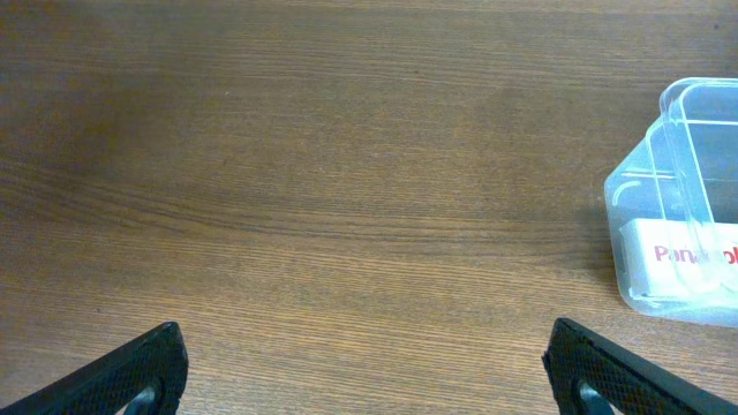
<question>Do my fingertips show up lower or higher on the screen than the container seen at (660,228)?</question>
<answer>lower</answer>
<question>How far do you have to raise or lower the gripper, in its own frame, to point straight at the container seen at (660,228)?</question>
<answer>down: 0.053 meters</answer>
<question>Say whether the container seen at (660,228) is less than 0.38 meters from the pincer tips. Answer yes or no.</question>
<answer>yes</answer>
